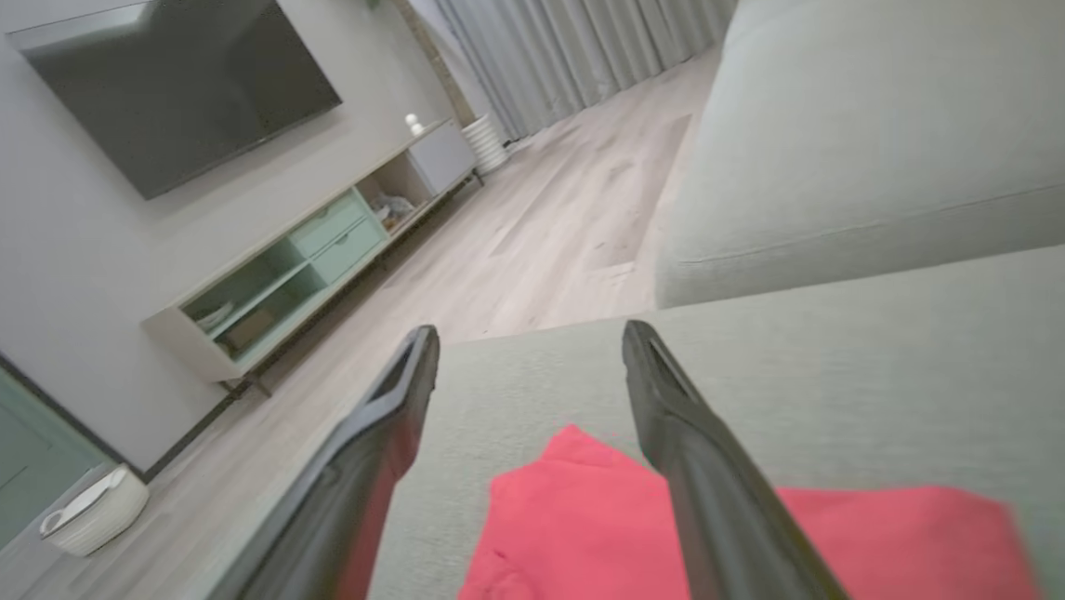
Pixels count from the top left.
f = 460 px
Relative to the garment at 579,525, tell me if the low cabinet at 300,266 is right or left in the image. left
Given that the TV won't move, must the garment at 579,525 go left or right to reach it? left
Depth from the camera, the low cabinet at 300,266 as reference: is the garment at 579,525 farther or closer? closer
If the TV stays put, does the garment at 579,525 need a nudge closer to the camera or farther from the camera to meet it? farther
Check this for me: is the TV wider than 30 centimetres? Yes
